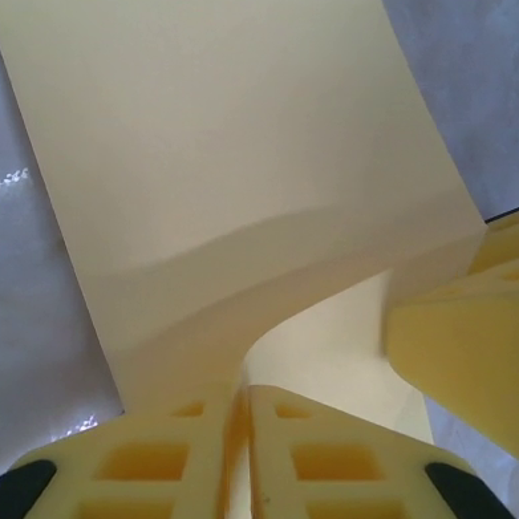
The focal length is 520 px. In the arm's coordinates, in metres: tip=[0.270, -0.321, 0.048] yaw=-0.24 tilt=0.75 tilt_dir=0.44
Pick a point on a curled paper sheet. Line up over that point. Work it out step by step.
Curled paper sheet: at (206, 121)
Where the gripper would land: (159, 365)
Error right in the picture ≈ 0.013 m
Error up in the picture ≈ 0.057 m
Picture right, in the arm's axes = (cos(yaw), sin(yaw)) = (cos(-0.24), sin(-0.24)) = (0.971, -0.238)
Picture up, in the arm's axes = (-sin(yaw), cos(yaw)) = (0.238, 0.971)
Move = error right × picture right + error up × picture up = 0.013 × (0.971, -0.238) + 0.057 × (0.238, 0.971) = (0.026, 0.052) m
Target = tip + move = (0.270, -0.321) + (0.026, 0.052) = (0.296, -0.269) m
Length of the move = √(0.026² + 0.052²) = 0.058 m
Lined up before moving (within 0.02 m)? 0.058 ≥ 0.02, so no
